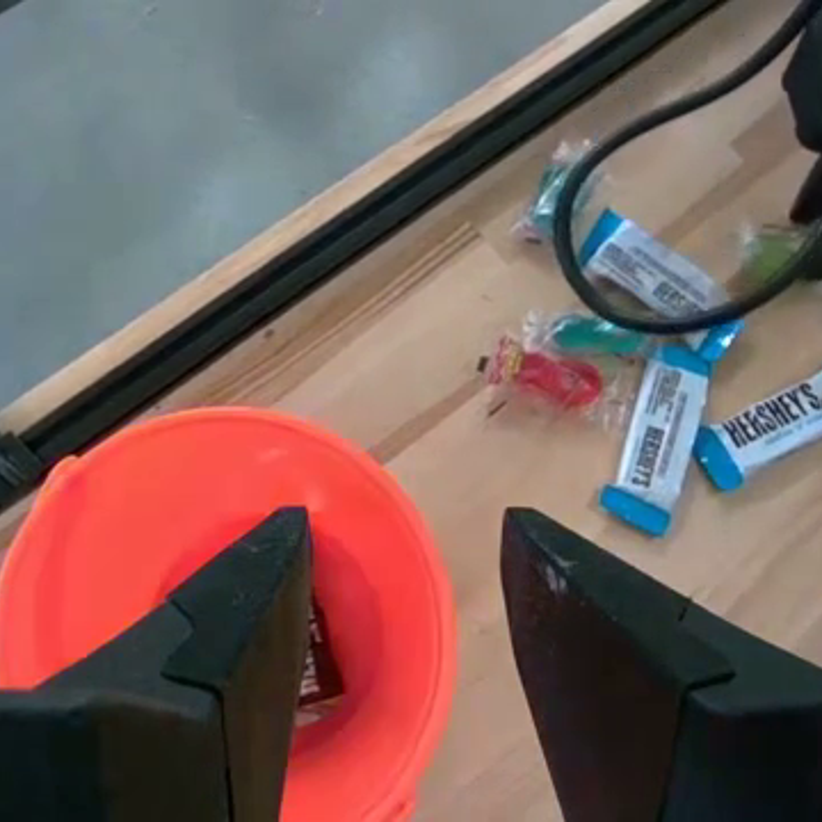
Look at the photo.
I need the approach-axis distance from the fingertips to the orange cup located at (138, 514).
Looks like 14.3 centimeters.
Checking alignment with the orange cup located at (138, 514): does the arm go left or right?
Going by the photo, left.
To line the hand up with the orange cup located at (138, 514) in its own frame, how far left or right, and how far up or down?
Move 8.6 centimeters to the left and 6.9 centimeters down.
